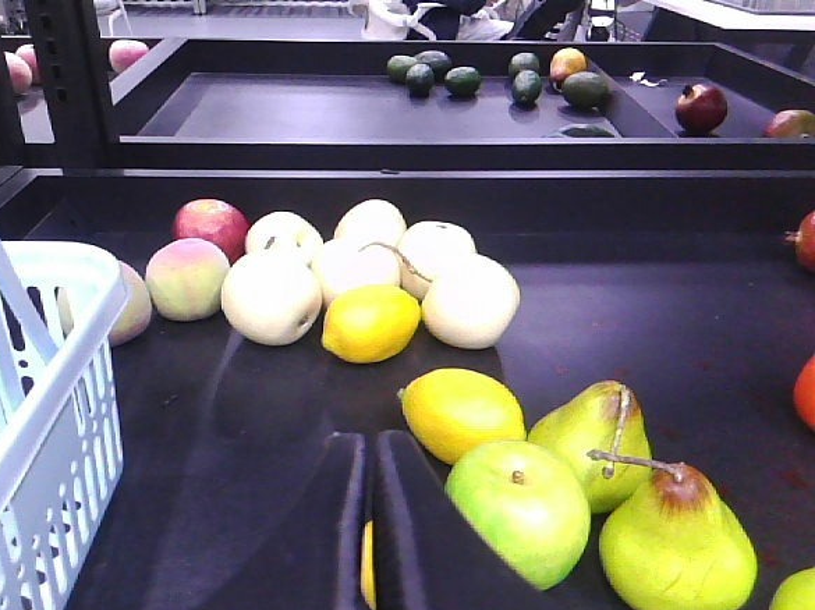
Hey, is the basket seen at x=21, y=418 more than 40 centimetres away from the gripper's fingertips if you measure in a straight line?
No.

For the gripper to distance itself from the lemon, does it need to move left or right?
left

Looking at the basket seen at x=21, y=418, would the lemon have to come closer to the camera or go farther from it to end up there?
closer

